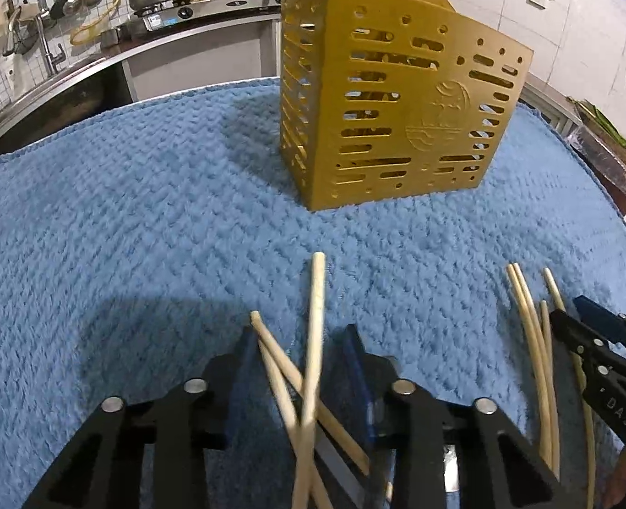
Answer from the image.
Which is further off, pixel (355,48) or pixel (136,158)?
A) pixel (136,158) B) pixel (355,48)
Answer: A)
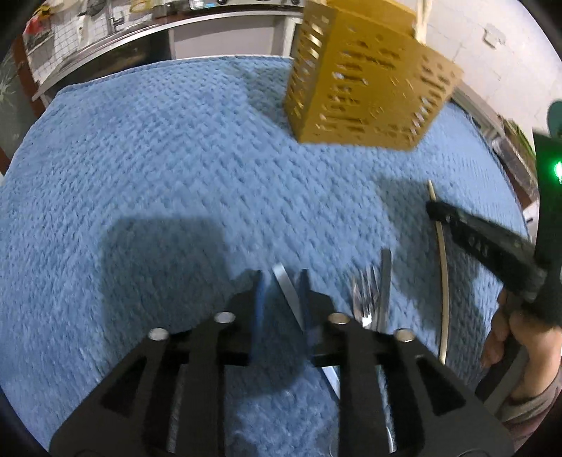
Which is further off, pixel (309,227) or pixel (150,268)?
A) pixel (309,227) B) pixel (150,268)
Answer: A)
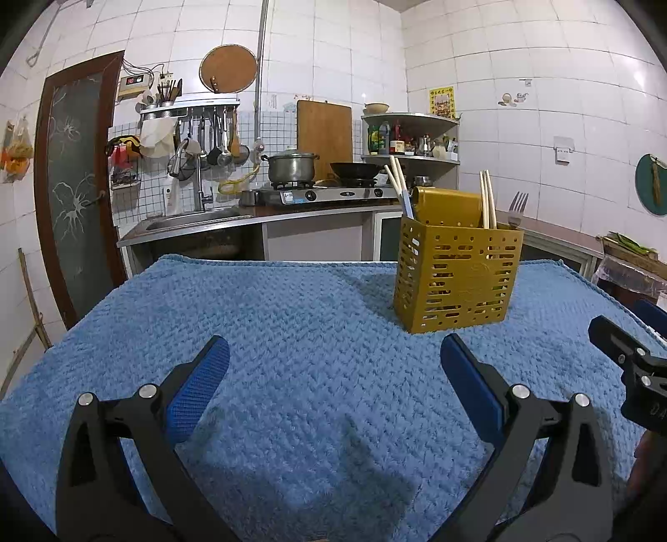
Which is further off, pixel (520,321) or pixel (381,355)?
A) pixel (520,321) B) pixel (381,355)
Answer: A)
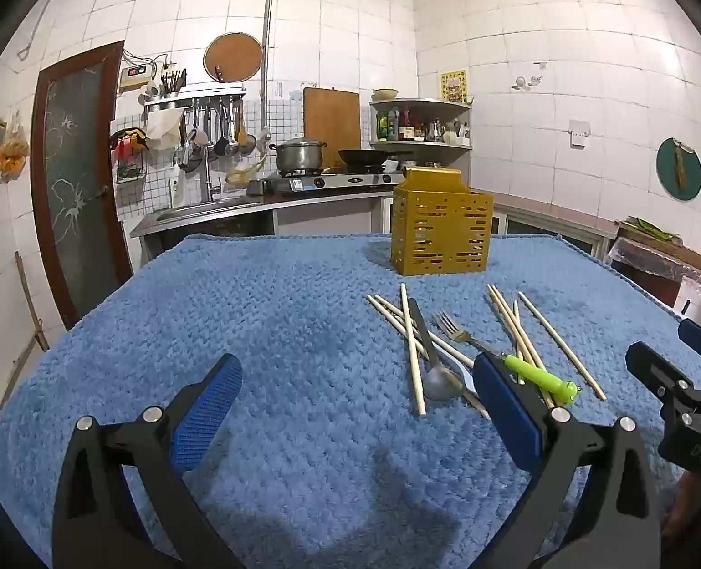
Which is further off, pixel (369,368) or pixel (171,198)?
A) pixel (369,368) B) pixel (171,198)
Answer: B)
